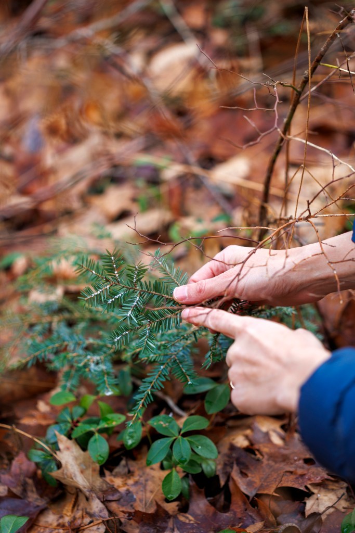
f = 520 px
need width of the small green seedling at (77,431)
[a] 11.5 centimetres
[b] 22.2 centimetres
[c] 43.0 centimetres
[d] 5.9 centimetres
[a] 11.5 centimetres
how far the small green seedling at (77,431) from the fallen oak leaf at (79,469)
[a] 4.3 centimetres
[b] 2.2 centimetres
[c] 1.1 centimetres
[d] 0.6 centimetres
[a] 4.3 centimetres
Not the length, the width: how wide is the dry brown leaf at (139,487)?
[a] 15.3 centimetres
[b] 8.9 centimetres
[b] 8.9 centimetres
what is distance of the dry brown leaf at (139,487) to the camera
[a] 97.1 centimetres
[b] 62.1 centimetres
[b] 62.1 centimetres
